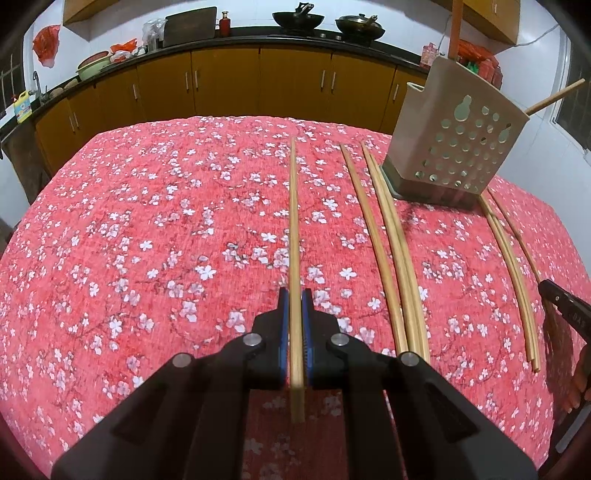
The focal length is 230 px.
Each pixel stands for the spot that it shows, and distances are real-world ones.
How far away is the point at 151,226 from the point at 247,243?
83 millimetres

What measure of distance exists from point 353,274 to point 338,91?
1301 mm

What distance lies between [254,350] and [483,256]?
232mm

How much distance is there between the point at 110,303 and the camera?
0.11 meters

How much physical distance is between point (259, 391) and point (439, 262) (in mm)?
165

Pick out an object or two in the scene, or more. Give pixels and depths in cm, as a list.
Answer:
- perforated holder (455, 144): 15.4 cm

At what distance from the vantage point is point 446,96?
0.12m

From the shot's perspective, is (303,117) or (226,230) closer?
(226,230)

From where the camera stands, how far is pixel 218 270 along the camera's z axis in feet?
0.46

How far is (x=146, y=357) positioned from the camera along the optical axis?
0.317 ft

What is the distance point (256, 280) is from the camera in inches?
5.45

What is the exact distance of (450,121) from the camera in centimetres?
13.6

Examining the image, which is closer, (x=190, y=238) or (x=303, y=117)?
(x=190, y=238)

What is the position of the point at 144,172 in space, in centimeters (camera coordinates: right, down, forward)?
(-16.5, -7.5, 20.0)

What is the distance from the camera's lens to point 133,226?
0.505ft

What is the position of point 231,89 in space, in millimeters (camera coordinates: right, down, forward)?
(-362, -862, 1043)

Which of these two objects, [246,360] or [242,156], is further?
[242,156]

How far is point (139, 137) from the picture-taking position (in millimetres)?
255
